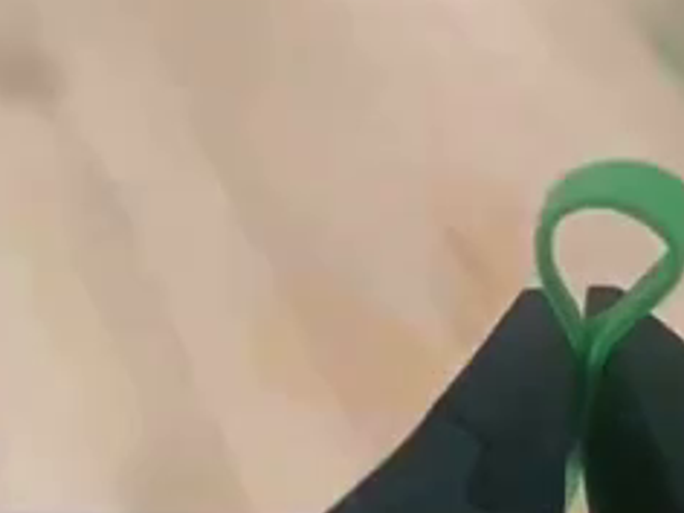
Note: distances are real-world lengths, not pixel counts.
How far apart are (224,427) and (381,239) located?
0.091 m

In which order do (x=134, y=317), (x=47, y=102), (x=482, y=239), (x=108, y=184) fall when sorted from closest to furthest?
(x=482, y=239)
(x=134, y=317)
(x=108, y=184)
(x=47, y=102)

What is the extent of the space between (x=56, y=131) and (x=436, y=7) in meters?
0.197

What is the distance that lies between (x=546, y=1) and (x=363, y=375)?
0.164m

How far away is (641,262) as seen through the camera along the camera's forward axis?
31.2cm

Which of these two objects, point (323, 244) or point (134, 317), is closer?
point (323, 244)

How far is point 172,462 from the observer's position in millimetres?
373

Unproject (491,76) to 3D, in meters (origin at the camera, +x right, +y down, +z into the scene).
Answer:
(0.060, -0.071, 0.367)

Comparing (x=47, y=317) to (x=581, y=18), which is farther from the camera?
(x=47, y=317)

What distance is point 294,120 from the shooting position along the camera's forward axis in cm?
40.7

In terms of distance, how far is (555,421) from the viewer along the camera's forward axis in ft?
0.238

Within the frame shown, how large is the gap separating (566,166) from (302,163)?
0.114 m

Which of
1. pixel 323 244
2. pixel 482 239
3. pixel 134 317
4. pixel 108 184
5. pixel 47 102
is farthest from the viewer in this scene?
pixel 47 102

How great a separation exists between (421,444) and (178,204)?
35.9 cm

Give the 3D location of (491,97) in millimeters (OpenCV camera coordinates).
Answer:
(59, -62, 364)

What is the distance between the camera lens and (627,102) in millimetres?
336

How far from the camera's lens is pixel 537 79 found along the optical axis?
1.172 feet

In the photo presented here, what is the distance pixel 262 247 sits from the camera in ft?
1.280

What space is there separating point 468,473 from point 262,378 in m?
0.306

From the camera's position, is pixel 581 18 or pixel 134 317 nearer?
pixel 581 18

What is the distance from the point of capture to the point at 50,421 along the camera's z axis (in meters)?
0.408

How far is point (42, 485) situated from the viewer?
39.8cm

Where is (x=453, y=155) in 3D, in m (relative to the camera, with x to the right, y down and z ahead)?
(0.044, -0.039, 0.363)
